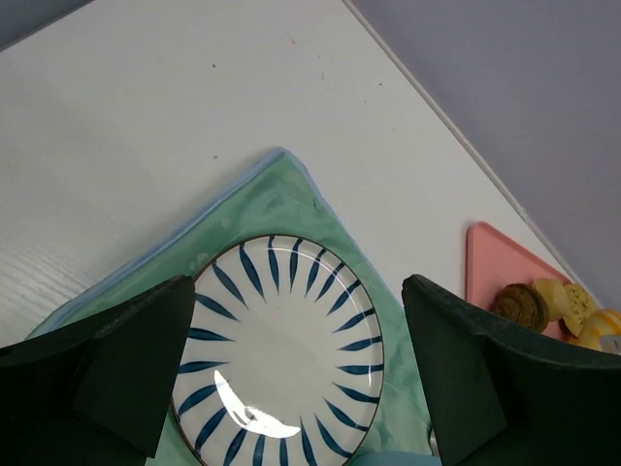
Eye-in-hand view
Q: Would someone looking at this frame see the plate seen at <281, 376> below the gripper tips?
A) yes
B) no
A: A)
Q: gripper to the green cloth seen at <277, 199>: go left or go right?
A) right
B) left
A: B)
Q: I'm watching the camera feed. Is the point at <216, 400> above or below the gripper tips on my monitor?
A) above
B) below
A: B)
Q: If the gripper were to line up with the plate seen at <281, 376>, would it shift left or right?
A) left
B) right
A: A)
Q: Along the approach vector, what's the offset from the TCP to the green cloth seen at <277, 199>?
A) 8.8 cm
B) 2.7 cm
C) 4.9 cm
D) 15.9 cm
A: D)
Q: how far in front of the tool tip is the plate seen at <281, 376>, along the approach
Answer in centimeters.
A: 2.5 cm
